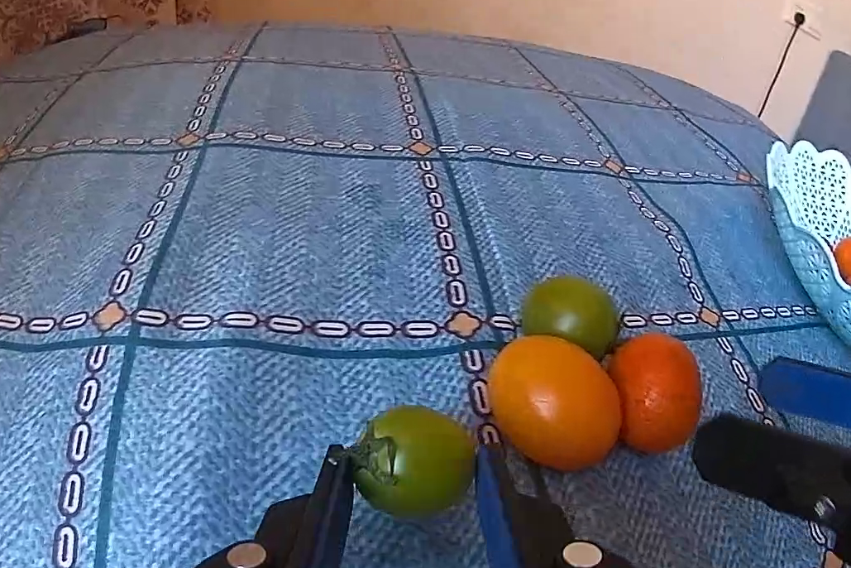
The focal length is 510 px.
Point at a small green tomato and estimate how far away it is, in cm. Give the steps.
Location: (415, 461)
Edge pixels: (352, 461), (474, 461)
Size in pixels = 474 - 352 = 122 px
True size: about 2.9 cm
Distance = focal length * true size / size in pixels = 510 * 2.9 / 122 = 12.1 cm
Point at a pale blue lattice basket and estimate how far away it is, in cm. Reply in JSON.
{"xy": [824, 197], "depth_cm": 28.2}
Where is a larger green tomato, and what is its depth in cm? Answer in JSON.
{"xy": [570, 314], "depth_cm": 16.3}
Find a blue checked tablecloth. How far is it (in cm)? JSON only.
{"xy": [270, 246], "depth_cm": 19.6}
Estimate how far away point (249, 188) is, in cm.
21.9
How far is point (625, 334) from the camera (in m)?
0.199
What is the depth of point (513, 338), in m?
0.184
